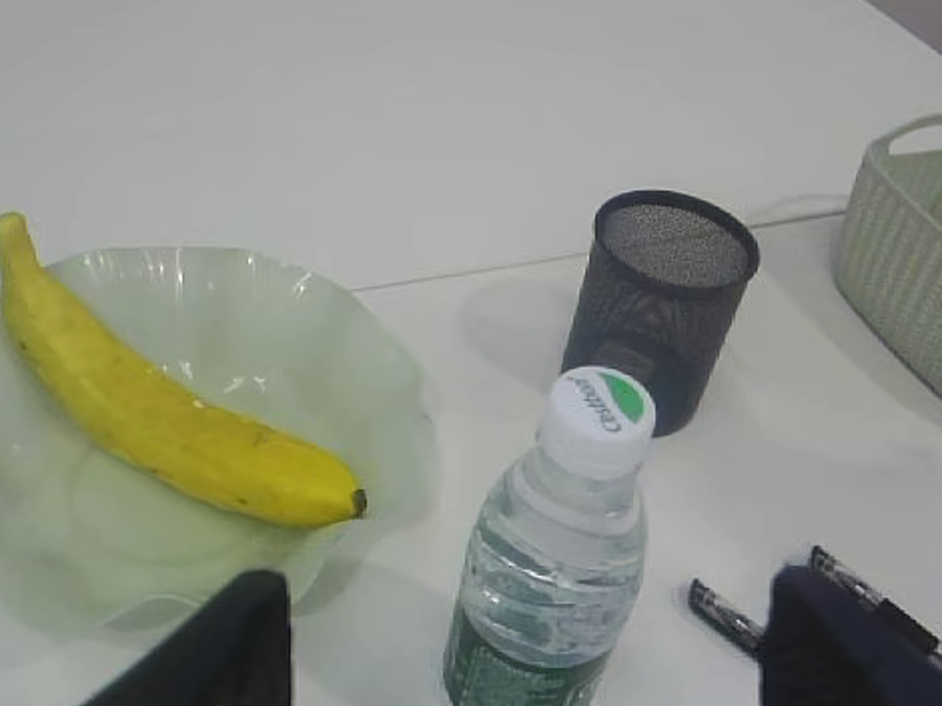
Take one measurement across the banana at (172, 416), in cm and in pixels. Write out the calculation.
Real span ≈ 17.2 cm
Edges: (2, 286), (314, 525)
Span in pixels = √((314 - 2)² + (525 - 286)²) = 393 px
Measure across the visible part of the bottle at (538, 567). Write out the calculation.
Real span ≈ 5.6 cm
Edges: (467, 550), (636, 592)
Span in pixels = √((636 - 467)² + (592 - 550)²) = 174 px
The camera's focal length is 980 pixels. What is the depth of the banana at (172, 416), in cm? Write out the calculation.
Distance = focal length × real span / span in pixels = 980 × 17.2 / 393 = 42.9 cm
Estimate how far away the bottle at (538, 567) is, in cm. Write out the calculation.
Distance = focal length × real span / span in pixels = 980 × 5.6 / 174 = 31.5 cm
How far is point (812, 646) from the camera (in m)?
0.101
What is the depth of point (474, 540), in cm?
32.1
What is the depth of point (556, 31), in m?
0.869
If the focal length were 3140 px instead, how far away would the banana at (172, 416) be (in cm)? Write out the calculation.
Distance = focal length × real span / span in pixels = 3140 × 17.2 / 393 = 137.4 cm
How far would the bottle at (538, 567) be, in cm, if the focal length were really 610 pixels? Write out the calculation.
Distance = focal length × real span / span in pixels = 610 × 5.6 / 174 = 19.6 cm
